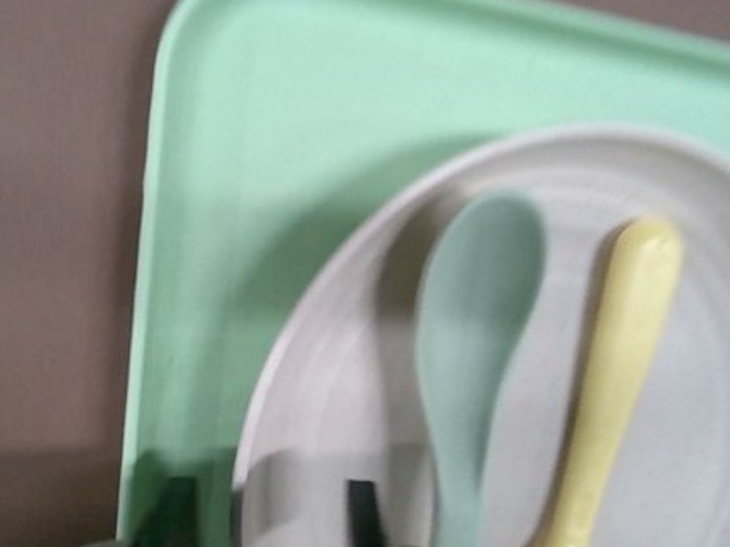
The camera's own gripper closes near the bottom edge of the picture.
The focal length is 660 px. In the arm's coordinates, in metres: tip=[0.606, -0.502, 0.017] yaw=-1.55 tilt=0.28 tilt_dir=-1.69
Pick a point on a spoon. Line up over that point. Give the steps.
Spoon: pixel (649, 249)
Spot straight below the gripper: (270, 541)
Offset right in the image ≈ 0.114 m
Offset up in the image ≈ 0.070 m
Image right, in the arm's axes = (cos(yaw), sin(yaw)) = (cos(-1.55), sin(-1.55)) = (0.021, -1.000)
Image up, in the arm's axes = (-sin(yaw), cos(yaw)) = (1.000, 0.021)
Move = offset right × image right + offset up × image up = 0.114 × (0.021, -1.000) + 0.070 × (1.000, 0.021) = (0.072, -0.113) m
Target = tip + move = (0.606, -0.502) + (0.072, -0.113) = (0.678, -0.615) m
Distance to move = √(0.072² + (-0.113)²) = 0.134 m
Lined up already (within 0.02 m)? 0.134 ≥ 0.02, so no
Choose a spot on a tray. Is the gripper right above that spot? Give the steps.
Tray: pixel (323, 75)
Spot straight below the gripper: (270, 541)
Offset right in the image ≈ 0.019 m
Offset up in the image ≈ 0.116 m
Image right, in the arm's axes = (cos(yaw), sin(yaw)) = (cos(-1.55), sin(-1.55)) = (0.021, -1.000)
Image up, in the arm's axes = (-sin(yaw), cos(yaw)) = (1.000, 0.021)
Move = offset right × image right + offset up × image up = 0.019 × (0.021, -1.000) + 0.116 × (1.000, 0.021) = (0.116, -0.017) m
Target = tip + move = (0.606, -0.502) + (0.116, -0.017) = (0.722, -0.519) m
Distance to move = √(0.116² + (-0.017)²) = 0.117 m
Lined up (within 0.02 m)? 0.117 ≥ 0.02, so no
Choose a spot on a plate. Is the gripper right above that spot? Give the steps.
Plate: pixel (724, 482)
Spot straight below the gripper: (270, 541)
Offset right in the image ≈ 0.156 m
Offset up in the image ≈ -0.010 m (measured in the arm's xy plane; from this camera angle, the point appears above the landing spot)
Image right, in the arm's axes = (cos(yaw), sin(yaw)) = (cos(-1.55), sin(-1.55)) = (0.021, -1.000)
Image up, in the arm's axes = (-sin(yaw), cos(yaw)) = (1.000, 0.021)
Move = offset right × image right + offset up × image up = 0.156 × (0.021, -1.000) + (-0.010) × (1.000, 0.021) = (-0.007, -0.156) m
Target = tip + move = (0.606, -0.502) + (-0.007, -0.156) = (0.599, -0.658) m
Distance to move = √((-0.007)² + (-0.156)²) = 0.156 m
Lined up (within 0.02 m)? 0.156 ≥ 0.02, so no
